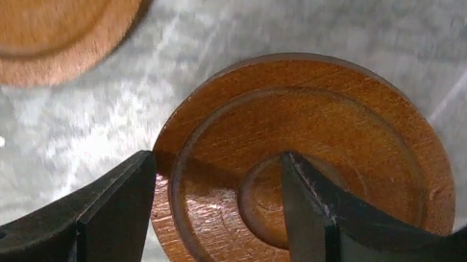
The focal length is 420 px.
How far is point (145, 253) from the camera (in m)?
0.18
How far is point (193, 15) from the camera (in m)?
0.15
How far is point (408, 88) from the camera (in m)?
0.14
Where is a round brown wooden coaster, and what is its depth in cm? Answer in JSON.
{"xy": [380, 167], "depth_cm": 14.2}
